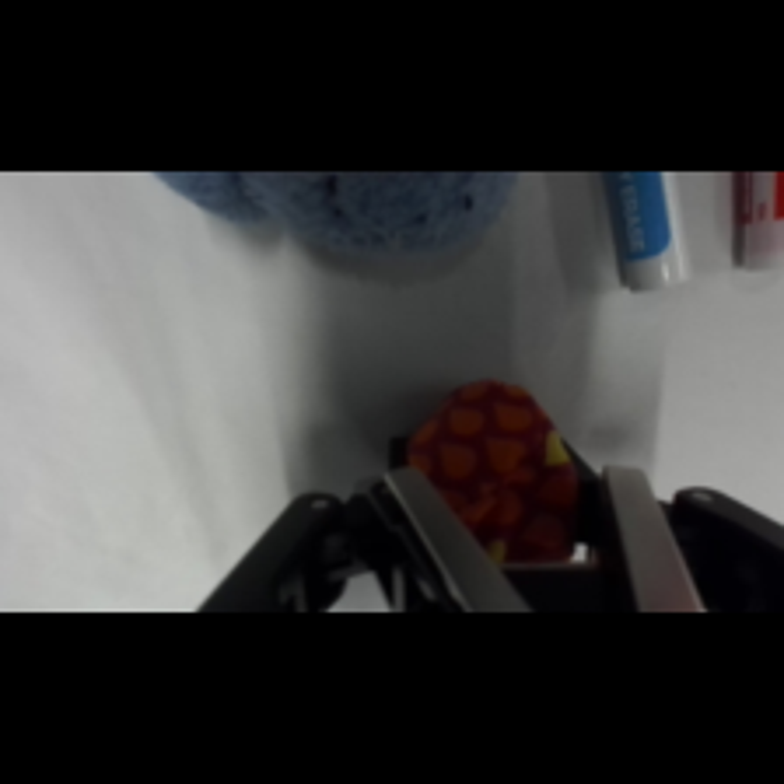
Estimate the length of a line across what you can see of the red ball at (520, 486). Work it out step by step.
Physical size ~ 5.3 cm
Opposite edges: (446, 404), (573, 544)
Apparent size = sqrt((573 - 446)**2 + (544 - 404)**2) = 189 px
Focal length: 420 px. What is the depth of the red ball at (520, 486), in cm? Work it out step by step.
Distance = focal length * physical size / apparent size = 420 * 5.3 / 189 = 11.8 cm
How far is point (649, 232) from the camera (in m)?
0.136
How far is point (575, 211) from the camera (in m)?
0.144
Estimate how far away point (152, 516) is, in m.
0.171
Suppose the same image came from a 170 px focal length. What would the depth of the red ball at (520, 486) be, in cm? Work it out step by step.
Distance = focal length * physical size / apparent size = 170 * 5.3 / 189 = 4.8 cm
